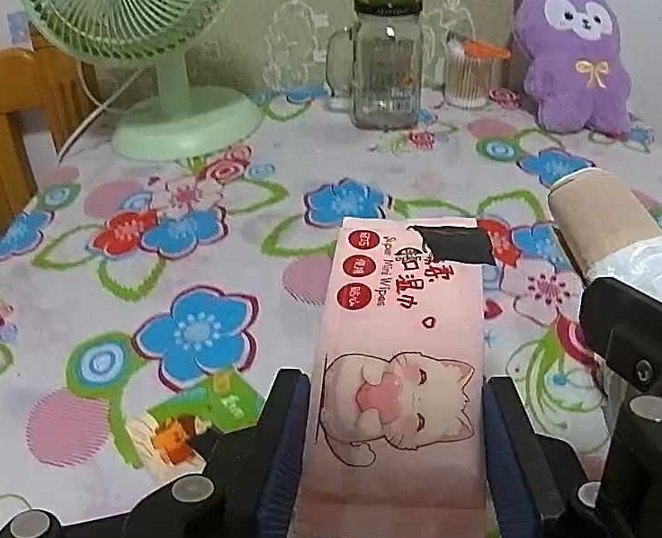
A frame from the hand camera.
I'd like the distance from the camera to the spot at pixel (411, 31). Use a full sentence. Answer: The estimated depth of the spot at pixel (411, 31) from the camera is 52.9 cm.
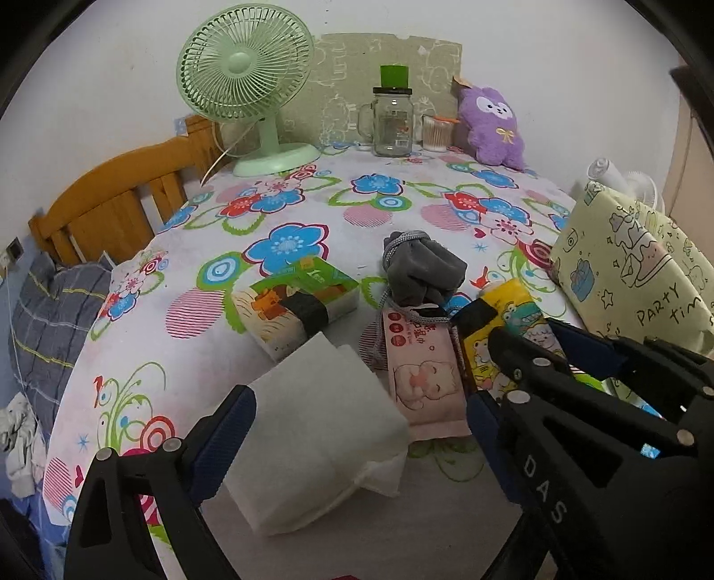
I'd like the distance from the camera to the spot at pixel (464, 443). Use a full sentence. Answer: The estimated depth of the spot at pixel (464, 443) from the camera is 12.5 cm.
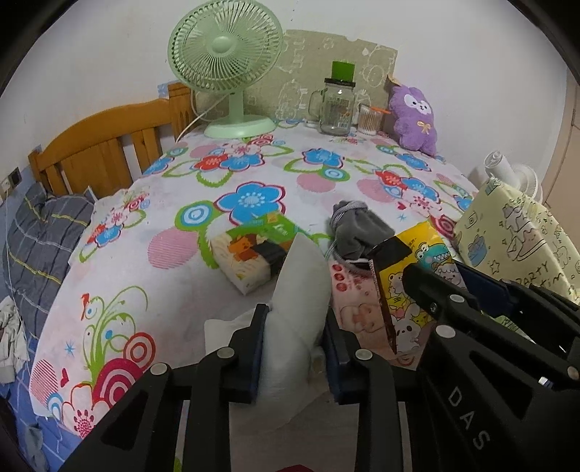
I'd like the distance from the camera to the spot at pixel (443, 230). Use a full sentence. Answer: The estimated depth of the spot at pixel (443, 230) from the camera is 24.6 cm.
